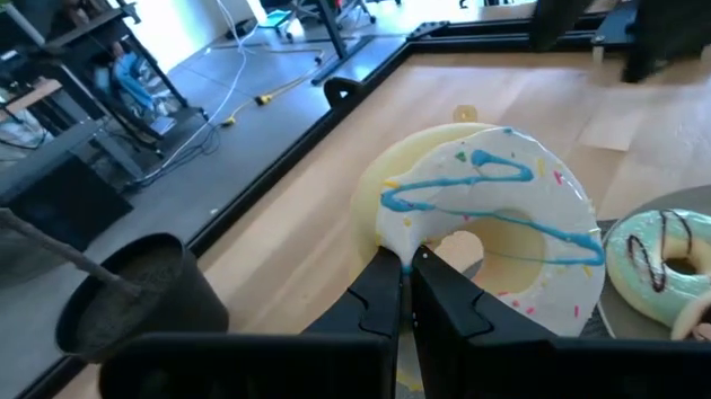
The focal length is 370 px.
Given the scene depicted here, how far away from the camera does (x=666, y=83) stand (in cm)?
41.1

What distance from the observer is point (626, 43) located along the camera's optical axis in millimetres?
464

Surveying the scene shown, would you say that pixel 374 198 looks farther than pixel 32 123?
No

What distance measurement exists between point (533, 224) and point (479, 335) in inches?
2.39

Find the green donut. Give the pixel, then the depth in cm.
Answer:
(673, 265), 24.0 cm

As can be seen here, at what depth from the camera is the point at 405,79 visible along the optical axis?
64.7 centimetres

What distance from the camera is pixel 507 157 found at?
0.106m

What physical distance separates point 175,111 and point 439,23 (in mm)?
4462

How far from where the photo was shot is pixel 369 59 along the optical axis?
11.591ft

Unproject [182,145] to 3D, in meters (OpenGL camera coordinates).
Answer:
(-1.745, 0.540, -3.699)

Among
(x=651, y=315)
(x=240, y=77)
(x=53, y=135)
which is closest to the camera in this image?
(x=651, y=315)

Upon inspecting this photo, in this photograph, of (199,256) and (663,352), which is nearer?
(663,352)

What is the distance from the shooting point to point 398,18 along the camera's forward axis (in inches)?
161.85

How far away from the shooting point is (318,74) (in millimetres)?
3792

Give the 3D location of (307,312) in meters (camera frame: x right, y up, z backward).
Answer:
(-0.045, -0.108, -0.346)

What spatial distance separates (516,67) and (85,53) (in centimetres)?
400.5

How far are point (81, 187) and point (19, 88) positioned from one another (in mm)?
1186

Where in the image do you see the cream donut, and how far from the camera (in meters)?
(493, 223), 0.113 meters

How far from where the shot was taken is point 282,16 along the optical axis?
17.849 ft
